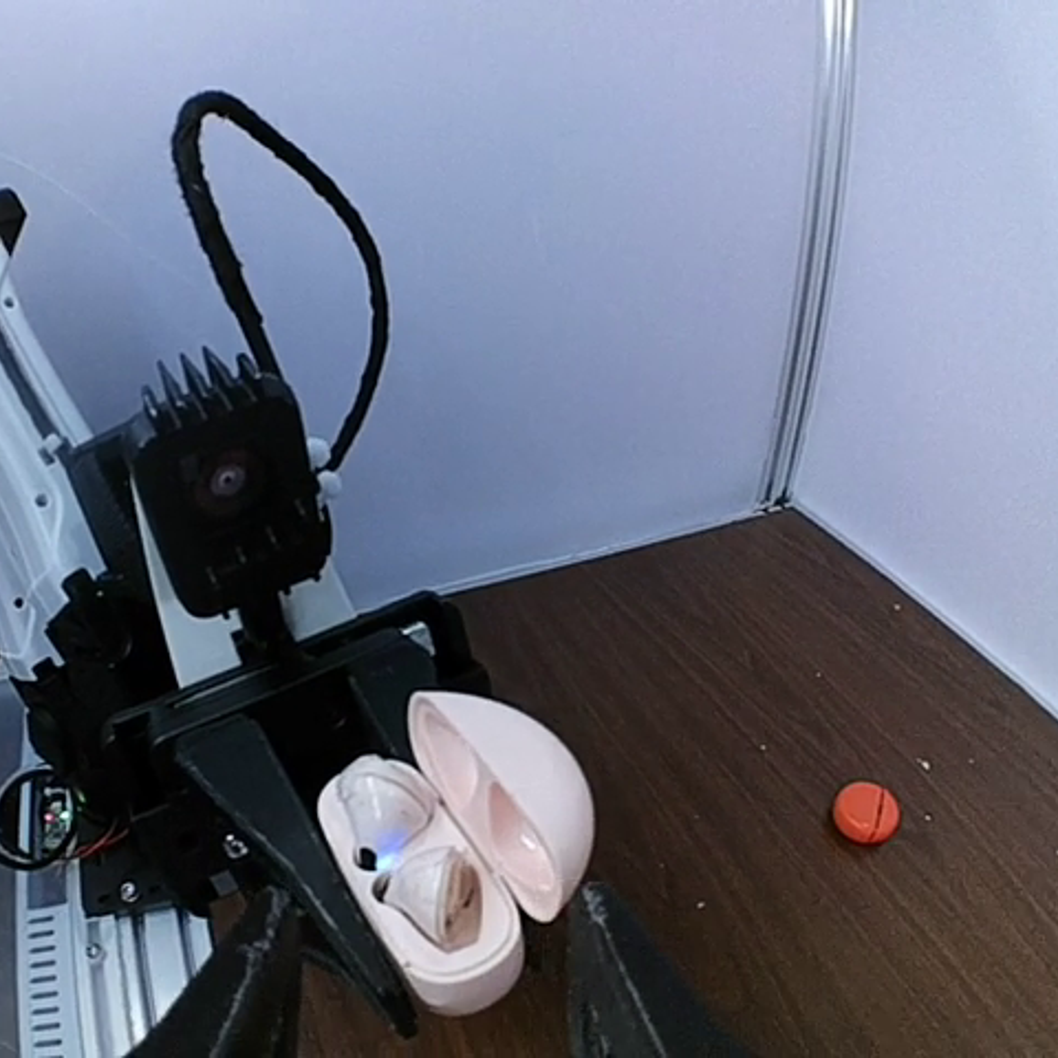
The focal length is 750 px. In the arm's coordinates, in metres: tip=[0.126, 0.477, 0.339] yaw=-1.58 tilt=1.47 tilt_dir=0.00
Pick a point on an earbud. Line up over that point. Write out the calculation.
Earbud: at (435, 887)
Where the gripper would land: (436, 961)
Error right in the picture ≈ 0.000 m
Error up in the picture ≈ 0.010 m
Picture right, in the arm's axes = (cos(yaw), sin(yaw)) = (cos(-1.58), sin(-1.58)) = (-0.009, -1.000)
Picture up, in the arm's axes = (-sin(yaw), cos(yaw)) = (1.000, -0.009)
Move = error right × picture right + error up × picture up = 0.000 × (-0.009, -1.000) + 0.010 × (1.000, -0.009) = (0.010, 0.000) m
New position = tip + move = (0.126, 0.477) + (0.010, 0.000) = (0.136, 0.477) m
Distance to move = √(0.010² + 0.000²) = 0.010 m
Lined up already (within 0.02 m)? 0.010 < 0.02, so yes
